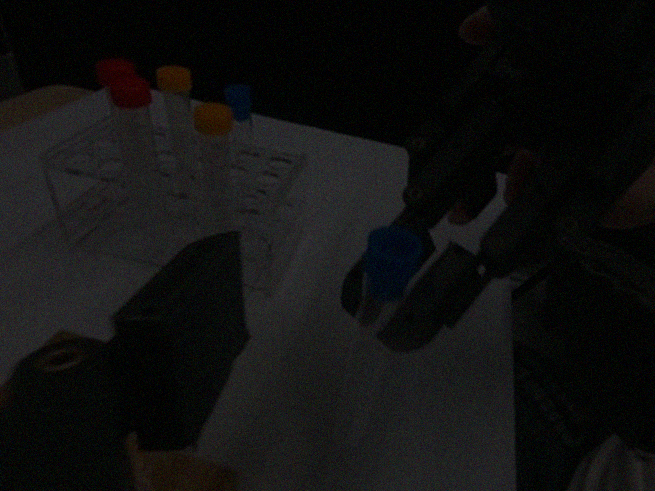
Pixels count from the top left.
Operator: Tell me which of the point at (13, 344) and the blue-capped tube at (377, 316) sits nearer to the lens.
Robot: the blue-capped tube at (377, 316)
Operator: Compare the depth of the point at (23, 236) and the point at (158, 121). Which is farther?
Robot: the point at (158, 121)
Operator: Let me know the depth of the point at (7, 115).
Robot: about 52.4cm
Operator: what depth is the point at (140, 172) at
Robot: about 28.4cm
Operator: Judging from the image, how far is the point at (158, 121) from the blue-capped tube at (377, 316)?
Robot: about 45.0cm
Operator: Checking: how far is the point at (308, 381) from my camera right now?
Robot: about 26.0cm
